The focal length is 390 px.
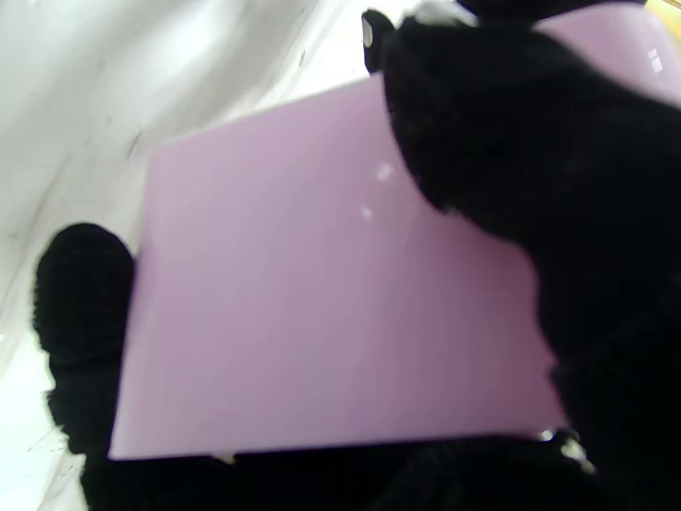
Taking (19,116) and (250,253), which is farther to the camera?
(19,116)

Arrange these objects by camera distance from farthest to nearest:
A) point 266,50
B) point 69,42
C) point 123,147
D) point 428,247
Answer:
1. point 266,50
2. point 123,147
3. point 69,42
4. point 428,247

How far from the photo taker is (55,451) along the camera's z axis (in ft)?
1.03

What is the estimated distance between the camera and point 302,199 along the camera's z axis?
90 mm

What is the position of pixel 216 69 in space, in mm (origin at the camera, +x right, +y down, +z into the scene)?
(-69, -105, 224)

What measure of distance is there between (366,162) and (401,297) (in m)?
0.03

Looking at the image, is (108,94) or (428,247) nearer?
(428,247)

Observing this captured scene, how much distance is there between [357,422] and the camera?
76mm

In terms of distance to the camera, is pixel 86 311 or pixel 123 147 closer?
pixel 86 311

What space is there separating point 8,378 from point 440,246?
0.27 metres

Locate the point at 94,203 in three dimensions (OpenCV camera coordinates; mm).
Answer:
(-127, -27, 209)

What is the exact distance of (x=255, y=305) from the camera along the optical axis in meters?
0.09

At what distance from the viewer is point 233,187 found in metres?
0.10

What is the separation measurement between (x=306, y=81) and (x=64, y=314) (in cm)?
26.3

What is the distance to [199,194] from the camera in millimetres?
99

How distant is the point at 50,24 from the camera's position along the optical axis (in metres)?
0.15

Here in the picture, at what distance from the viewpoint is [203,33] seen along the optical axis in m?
0.20

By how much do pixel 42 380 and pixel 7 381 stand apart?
0.079 feet

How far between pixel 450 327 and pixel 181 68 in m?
0.20

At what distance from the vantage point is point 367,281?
0.266 feet

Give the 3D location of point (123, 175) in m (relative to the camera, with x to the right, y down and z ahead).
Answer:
(-0.115, -0.043, 0.215)

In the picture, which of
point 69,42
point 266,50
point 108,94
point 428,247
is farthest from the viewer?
point 266,50
